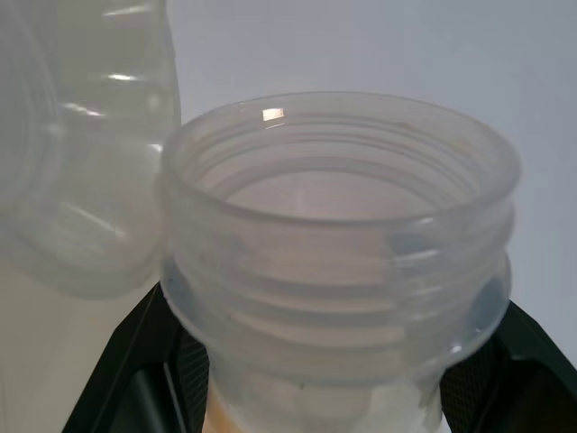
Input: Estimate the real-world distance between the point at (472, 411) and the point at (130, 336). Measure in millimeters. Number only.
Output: 67
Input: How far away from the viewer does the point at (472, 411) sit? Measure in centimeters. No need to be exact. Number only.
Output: 7
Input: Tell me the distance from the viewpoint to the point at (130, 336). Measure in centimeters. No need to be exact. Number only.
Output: 7
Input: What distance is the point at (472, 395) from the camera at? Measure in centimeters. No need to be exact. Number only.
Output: 7
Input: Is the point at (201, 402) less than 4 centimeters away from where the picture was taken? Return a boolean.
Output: False
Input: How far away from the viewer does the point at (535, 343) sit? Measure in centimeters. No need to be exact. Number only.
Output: 6
